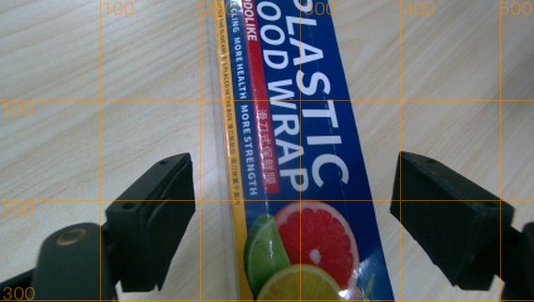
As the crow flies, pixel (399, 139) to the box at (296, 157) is 4.1 inches.
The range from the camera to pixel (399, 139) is 6.6 inches.
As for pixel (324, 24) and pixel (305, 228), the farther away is pixel (324, 24).
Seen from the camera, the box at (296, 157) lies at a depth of 3.6 inches.
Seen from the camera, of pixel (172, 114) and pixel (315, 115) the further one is pixel (172, 114).
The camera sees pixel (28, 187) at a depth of 4.9 inches.
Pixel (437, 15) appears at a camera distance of 8.0 inches.
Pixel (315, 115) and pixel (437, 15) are 6.9 inches apart.
